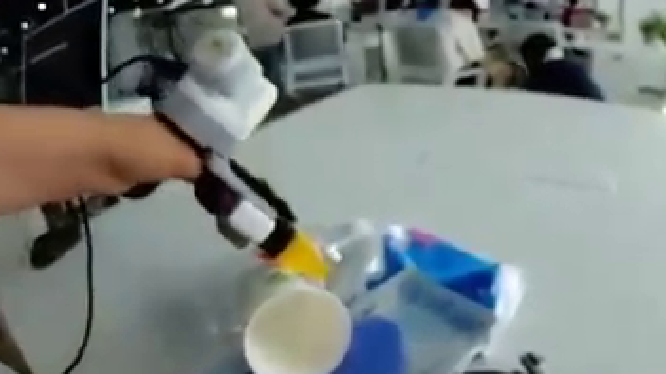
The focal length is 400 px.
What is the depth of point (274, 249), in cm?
28.7
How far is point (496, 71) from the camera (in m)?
2.584
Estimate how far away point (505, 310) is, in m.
0.306
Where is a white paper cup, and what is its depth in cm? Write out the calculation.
Location: (300, 331)
Edge pixels: (251, 314), (343, 360)
Size in the image = √((343 - 251)² + (360 - 314)²) = 103 px
Actual size ≈ 6.8 cm
Depth = focal length × actual size / size in the image = 400 × 6.8 / 103 = 26.4 cm
